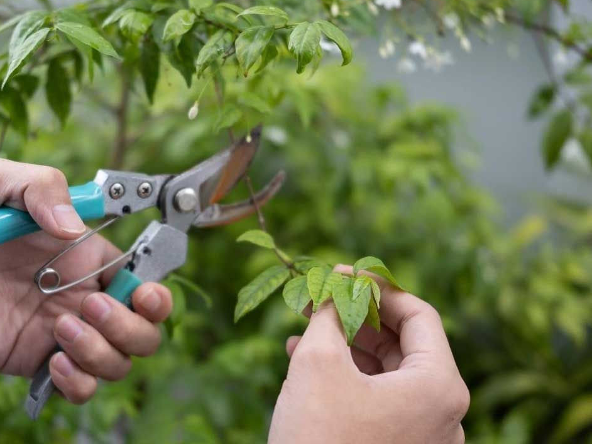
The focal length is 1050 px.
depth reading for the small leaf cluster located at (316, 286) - 44 centimeters
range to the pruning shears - 50 centimeters
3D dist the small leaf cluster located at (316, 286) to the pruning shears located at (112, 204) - 11 centimeters
